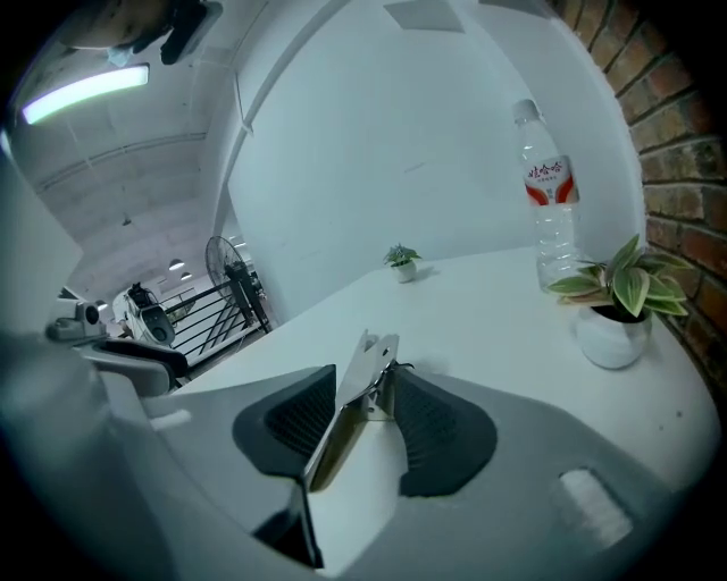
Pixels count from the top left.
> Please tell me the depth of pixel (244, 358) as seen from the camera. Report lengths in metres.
about 0.276 metres
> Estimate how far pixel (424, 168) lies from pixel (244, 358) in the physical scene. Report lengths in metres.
about 0.693 metres
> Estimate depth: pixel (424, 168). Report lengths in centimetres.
about 47.7 centimetres
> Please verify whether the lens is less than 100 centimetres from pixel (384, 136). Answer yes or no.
yes
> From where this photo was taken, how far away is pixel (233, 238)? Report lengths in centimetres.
about 302.9 centimetres
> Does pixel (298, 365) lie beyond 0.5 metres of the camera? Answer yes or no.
no
